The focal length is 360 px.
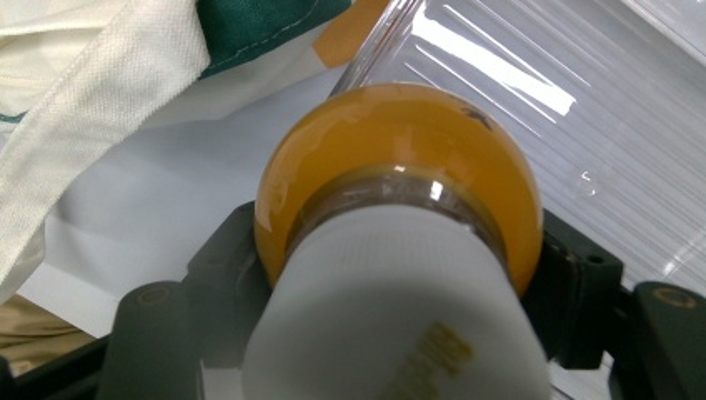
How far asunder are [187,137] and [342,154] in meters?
0.17

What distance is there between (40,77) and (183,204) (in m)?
0.09

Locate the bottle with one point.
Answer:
(400, 242)

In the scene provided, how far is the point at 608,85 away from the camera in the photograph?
18.1cm

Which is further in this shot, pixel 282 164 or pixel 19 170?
pixel 19 170

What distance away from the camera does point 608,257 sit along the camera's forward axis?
75mm

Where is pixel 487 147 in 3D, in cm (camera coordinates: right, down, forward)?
(2.8, -1.1, 7.6)

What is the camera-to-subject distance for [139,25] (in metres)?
0.09

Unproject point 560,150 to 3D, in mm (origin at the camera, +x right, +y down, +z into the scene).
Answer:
(111, -26, 192)

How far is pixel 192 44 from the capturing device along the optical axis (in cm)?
9.7

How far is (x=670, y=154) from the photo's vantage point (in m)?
0.19

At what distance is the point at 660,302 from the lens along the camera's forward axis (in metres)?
0.07

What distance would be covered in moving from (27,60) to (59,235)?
0.418 feet

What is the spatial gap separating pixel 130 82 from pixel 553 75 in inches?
7.29

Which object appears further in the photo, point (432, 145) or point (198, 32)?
point (198, 32)

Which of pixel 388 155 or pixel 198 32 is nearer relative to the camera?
pixel 388 155

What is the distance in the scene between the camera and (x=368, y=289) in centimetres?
5.2

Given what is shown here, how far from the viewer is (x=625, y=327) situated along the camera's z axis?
6.9cm
